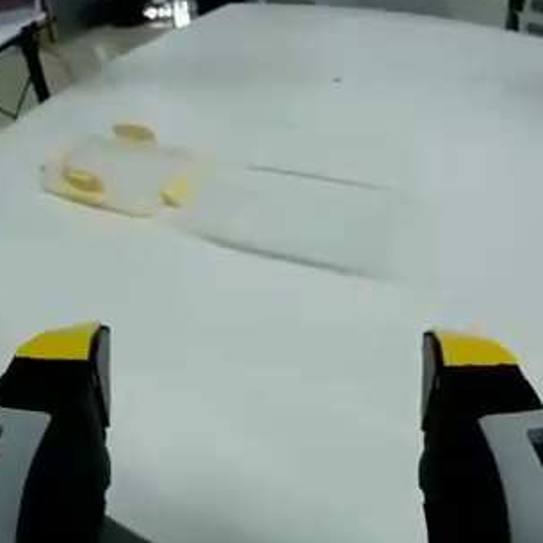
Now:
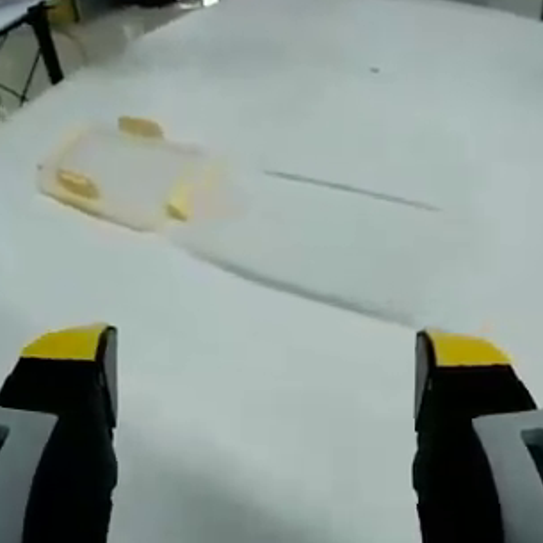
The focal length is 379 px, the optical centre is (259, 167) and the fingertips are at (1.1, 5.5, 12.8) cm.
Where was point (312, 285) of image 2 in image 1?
[294, 253]
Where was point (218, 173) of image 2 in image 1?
[206, 168]
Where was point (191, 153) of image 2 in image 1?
[179, 153]
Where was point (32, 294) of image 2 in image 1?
[45, 277]
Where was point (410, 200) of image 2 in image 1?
[376, 185]
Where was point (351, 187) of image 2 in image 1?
[326, 177]
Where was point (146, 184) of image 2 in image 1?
[144, 177]
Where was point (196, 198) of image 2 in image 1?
[188, 188]
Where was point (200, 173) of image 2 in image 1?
[190, 169]
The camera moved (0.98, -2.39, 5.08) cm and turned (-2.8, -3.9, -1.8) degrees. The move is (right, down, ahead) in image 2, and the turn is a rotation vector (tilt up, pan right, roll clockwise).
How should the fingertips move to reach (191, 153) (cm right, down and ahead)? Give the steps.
Same point in image 1: (179, 153)
Lens distortion: small
Without the rotation = (179, 153) rotated by (2.8, 3.9, 1.8) degrees = (206, 133)
Disparity in y = 133 − 153 = -20 px
Pixels from centre = 133 − 167 = -34 px
Depth = (focal length × move down − pixels from centre × move ahead) ÷ disparity = (379 × (-2.39) − (-34) × 5.08) ÷ (-20) = (-905.81 − (-172.72)) ÷ (-20) = -733.09 ÷ (-20) = 36.7 cm
Right of the camera = (x − centre x) × depth ÷ focal length = (191 − 259) × 36.7 ÷ 379 = -6.6 cm
Down from the camera = (y − centre y) × depth ÷ focal length = (153 − 167) × 36.7 ÷ 379 = -1.4 cm
From the fingertips = (right, down, depth) − fingertips = (-6.6, -1.4, 36.7) − (1.1, 5.5, 12.8) = (-7.7, -6.9, 23.9) cm
Between the fingers? no
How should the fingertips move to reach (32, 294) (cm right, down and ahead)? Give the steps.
Same point in image 1: (45, 277)
Lens distortion: too large to triangulate
Depth by eye ≈ 24.2 cm
Right of the camera ≈ -17.4 cm
Down from the camera ≈ 9.8 cm
From the fingertips = (right, down, depth) − fingertips = (-17.4, 9.8, 24.2) − (1.1, 5.5, 12.8) = (-18.5, 4.3, 11.4) cm
Between the fingers? no
